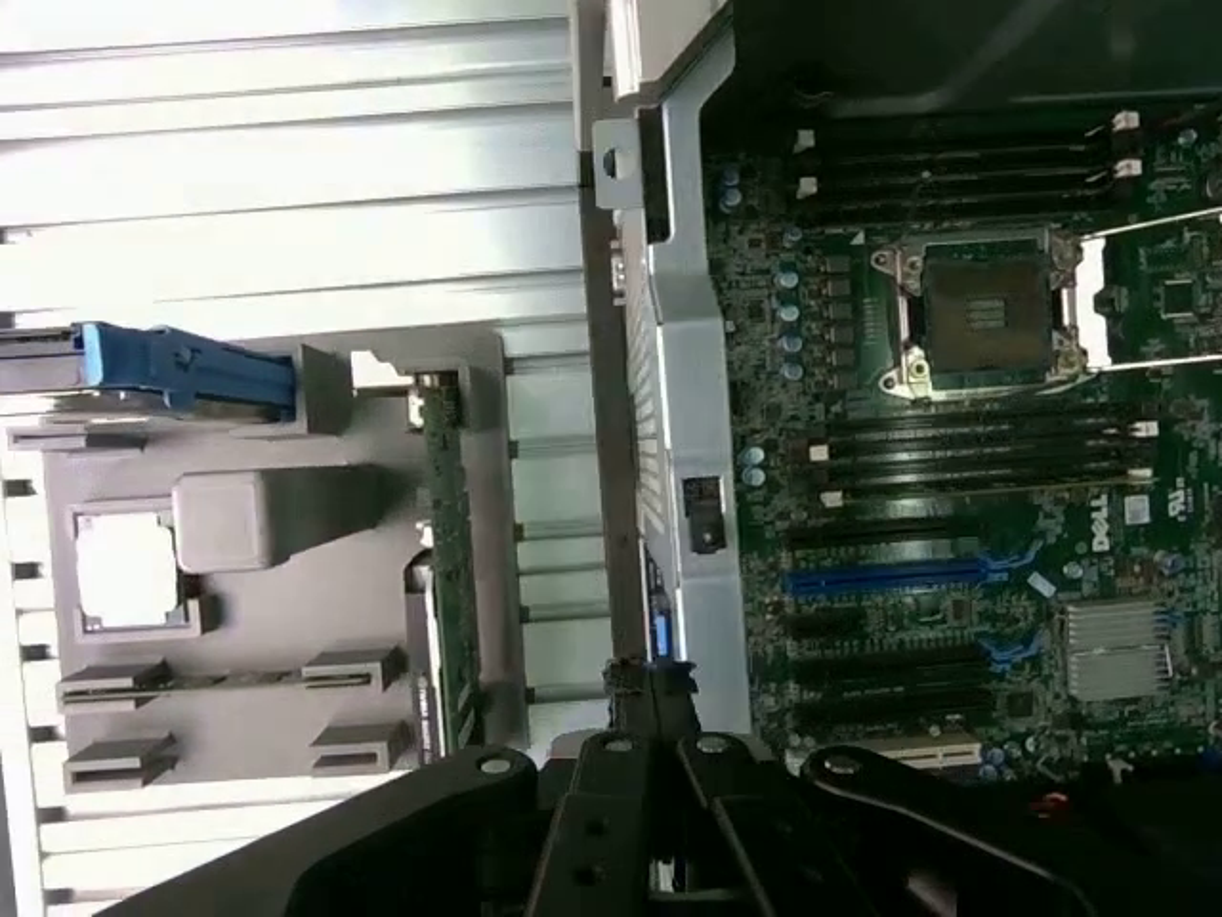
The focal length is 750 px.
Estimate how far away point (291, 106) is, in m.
0.35
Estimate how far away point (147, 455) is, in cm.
35.0
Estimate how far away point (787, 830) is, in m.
0.08
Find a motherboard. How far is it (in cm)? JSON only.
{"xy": [974, 304], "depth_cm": 33.8}
